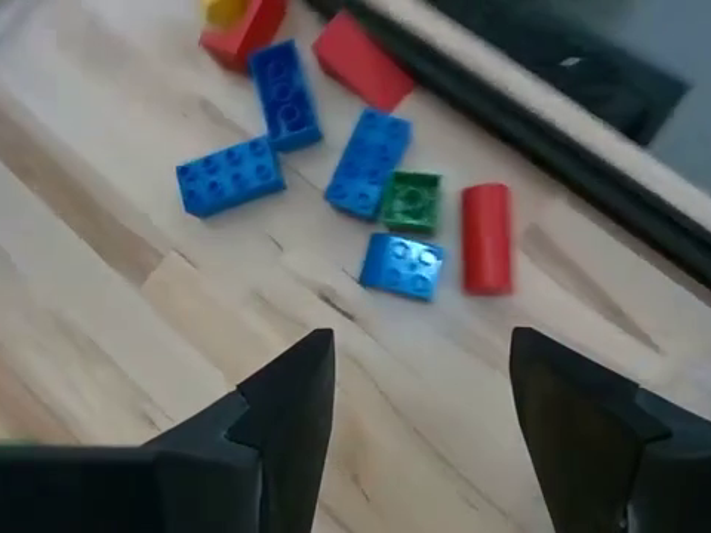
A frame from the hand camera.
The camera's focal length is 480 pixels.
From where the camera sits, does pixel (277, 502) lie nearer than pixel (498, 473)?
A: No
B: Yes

B

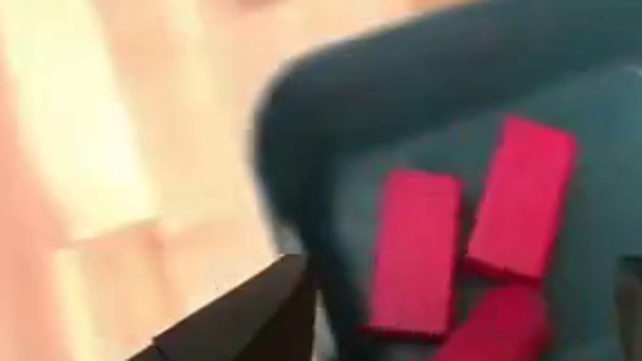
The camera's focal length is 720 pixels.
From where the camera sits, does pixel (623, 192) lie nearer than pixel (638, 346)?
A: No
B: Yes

A

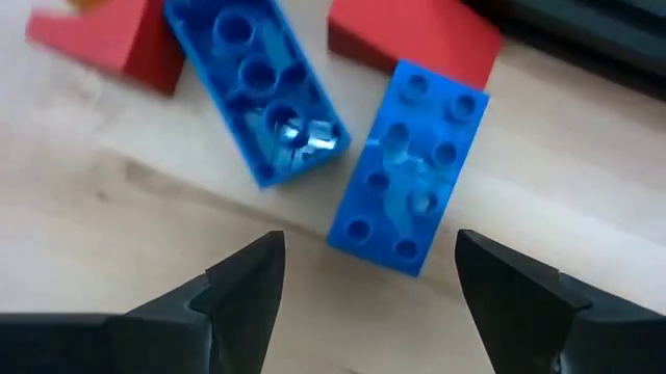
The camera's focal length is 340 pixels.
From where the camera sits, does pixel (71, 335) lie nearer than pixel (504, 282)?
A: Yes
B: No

A

